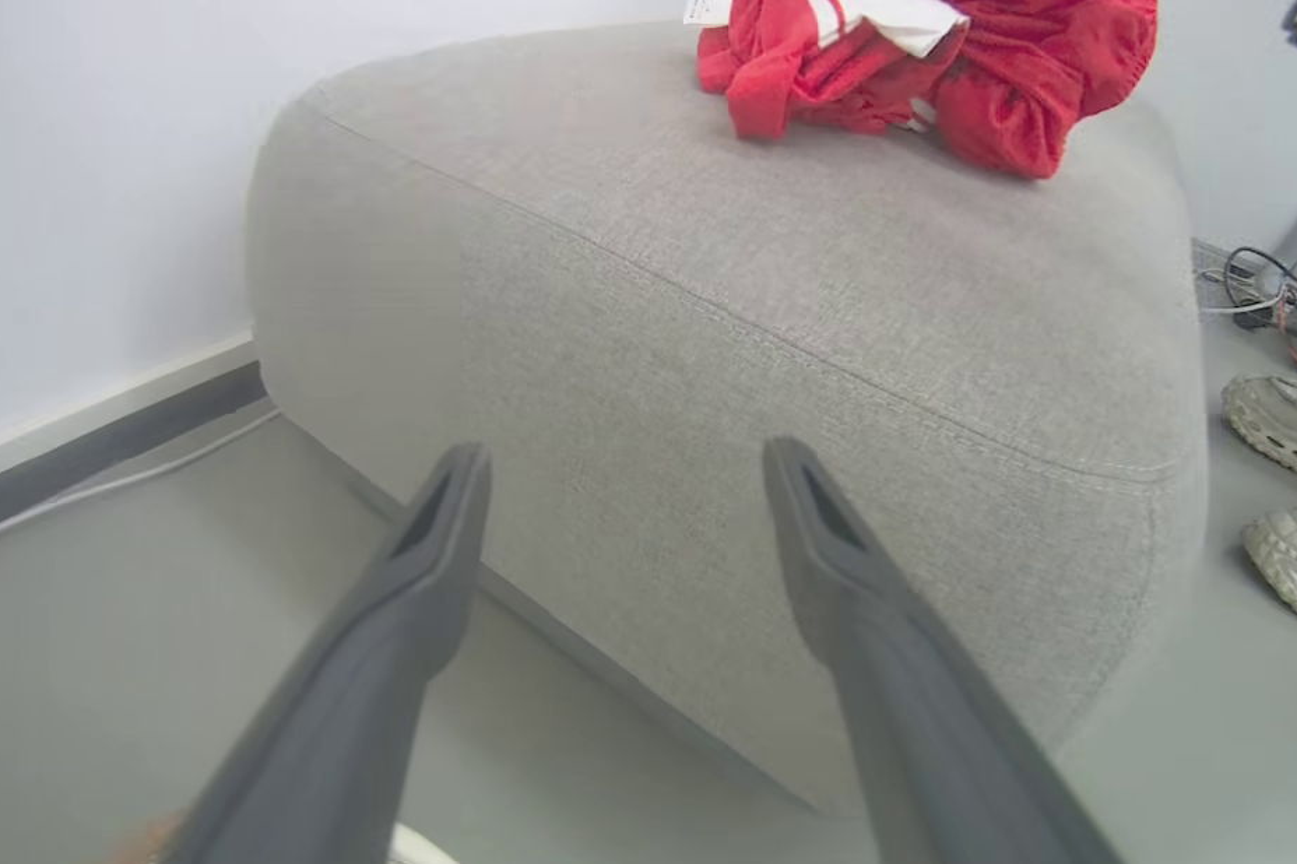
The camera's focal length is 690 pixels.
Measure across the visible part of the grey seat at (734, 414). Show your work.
Real size: about 50.5 cm
Endpoints: (253, 332), (1207, 495)
Apparent size = sqrt((1207 - 253)^2 + (495 - 332)^2) = 968 px
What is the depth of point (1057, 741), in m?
0.270
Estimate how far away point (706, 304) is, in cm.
28.4
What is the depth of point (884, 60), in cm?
33.8
